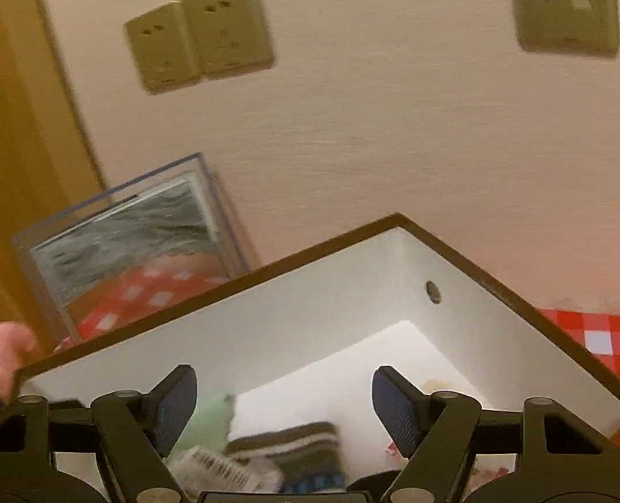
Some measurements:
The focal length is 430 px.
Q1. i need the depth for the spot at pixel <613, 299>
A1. 342 mm

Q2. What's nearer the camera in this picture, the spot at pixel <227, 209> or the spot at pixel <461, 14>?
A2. the spot at pixel <461, 14>

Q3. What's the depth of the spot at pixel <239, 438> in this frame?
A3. 314 mm

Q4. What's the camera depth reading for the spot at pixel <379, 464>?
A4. 287 mm

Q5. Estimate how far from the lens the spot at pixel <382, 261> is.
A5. 356 mm

